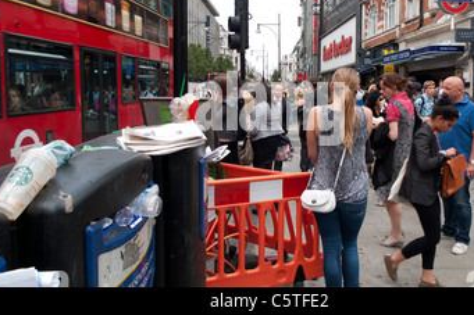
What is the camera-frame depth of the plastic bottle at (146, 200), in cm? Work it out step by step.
Opposite edges: (131, 212), (158, 186)
True size across the view ≈ 15.6 cm
Size in pixels = sqrt((158 - 131)^2 + (212 - 186)^2) = 37 px
Focal length ≈ 410 px
Depth = focal length * true size / size in pixels = 410 * 15.6 / 37 = 172.9 cm
